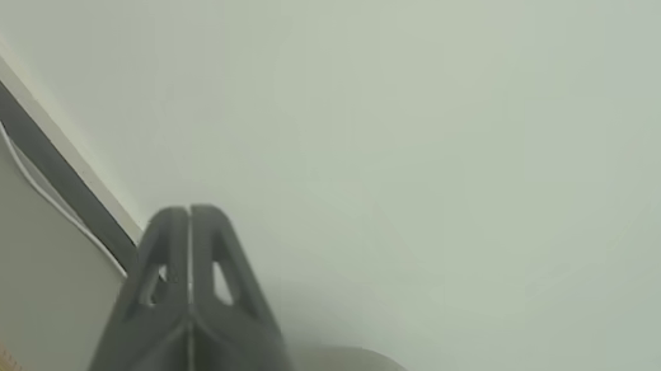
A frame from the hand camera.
Is the surface at 643,0 more in the foreground than the surface at 340,267? Return a boolean.
Answer: true
Is the surface at 68,228 more in the foreground than the surface at 599,332? Return a boolean.
Answer: true
Is the surface at 605,339 more in the foreground than the surface at 487,197? Return a boolean.
Answer: false
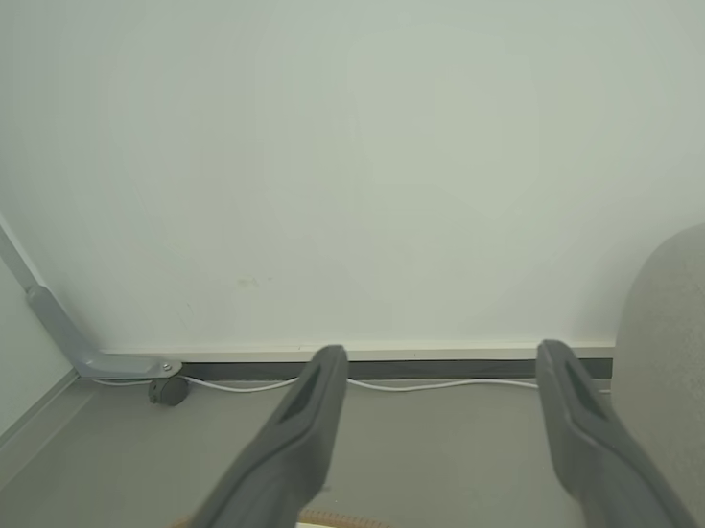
Is the surface at 145,254 more in the foreground than the surface at 493,310? Return a boolean.
Answer: false
Is the surface at 68,523 more in the foreground than the surface at 691,175? Return a boolean.
Answer: false
Is the surface at 77,525 more in the foreground than the surface at 409,112? Return a boolean.
Answer: false
